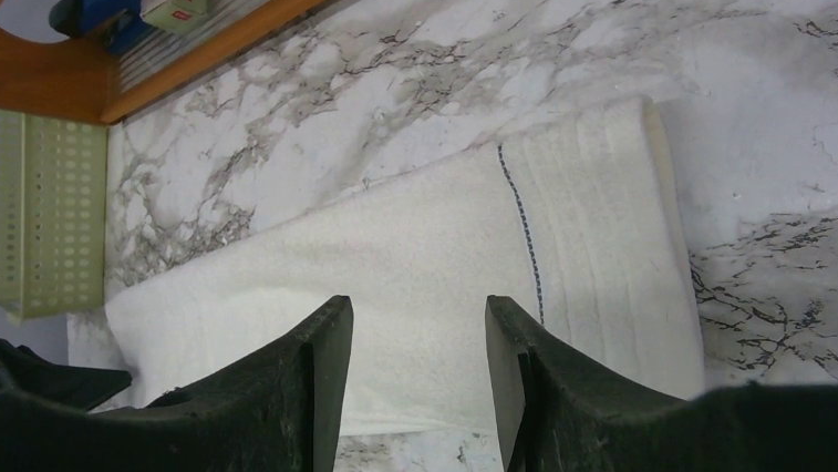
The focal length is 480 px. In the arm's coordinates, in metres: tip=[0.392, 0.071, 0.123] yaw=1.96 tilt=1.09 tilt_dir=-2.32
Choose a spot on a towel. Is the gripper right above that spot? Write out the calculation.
Towel: at (534, 219)
Where the gripper would land: (564, 291)
Error right in the image ≈ -0.014 m
Error up in the image ≈ 0.036 m
Image right, in the arm's axes = (cos(yaw), sin(yaw)) = (cos(1.96), sin(1.96)) = (-0.379, 0.925)
Image up, in the arm's axes = (-sin(yaw), cos(yaw)) = (-0.925, -0.379)
Move = error right × image right + error up × image up = -0.014 × (-0.379, 0.925) + 0.036 × (-0.925, -0.379) = (-0.028, -0.027) m
New position = tip + move = (0.392, 0.071) + (-0.028, -0.027) = (0.364, 0.044) m
Distance to move = √((-0.028)² + (-0.027)²) = 0.039 m
Lined up (within 0.02 m)? 0.039 ≥ 0.02, so no
